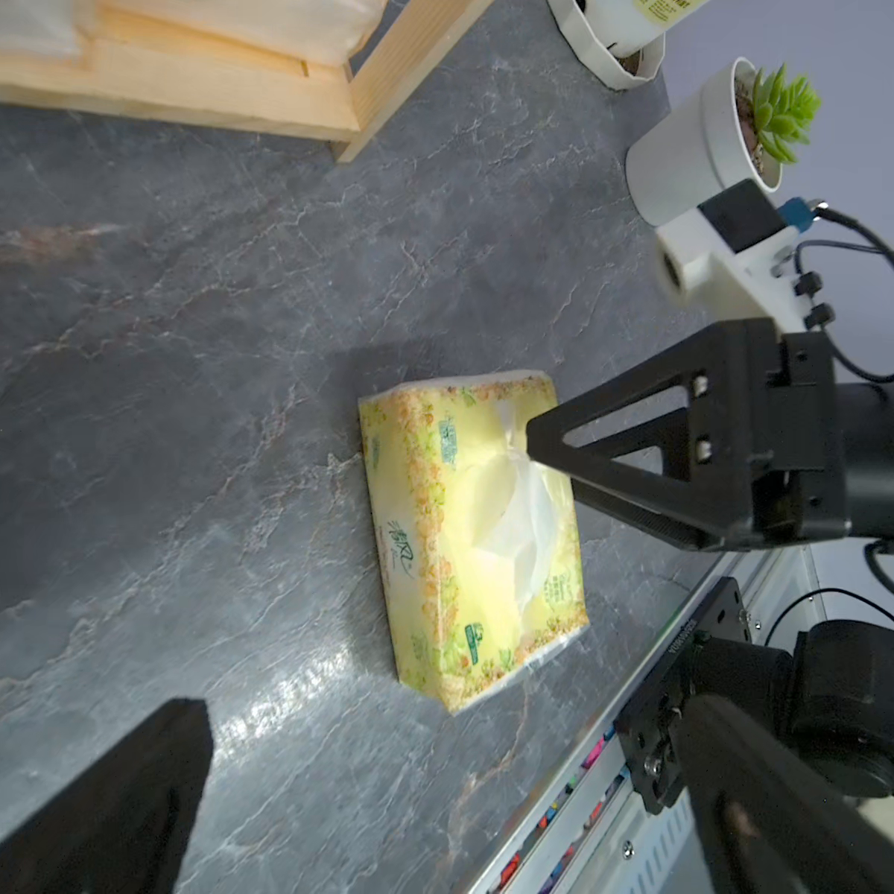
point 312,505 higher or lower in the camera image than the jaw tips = higher
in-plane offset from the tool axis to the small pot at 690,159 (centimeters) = 18.6 right and 9.4 up
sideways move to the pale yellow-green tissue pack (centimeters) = 1.7 right
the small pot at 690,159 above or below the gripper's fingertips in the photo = above
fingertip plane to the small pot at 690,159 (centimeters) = 35.1
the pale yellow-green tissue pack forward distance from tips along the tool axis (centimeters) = 11.0
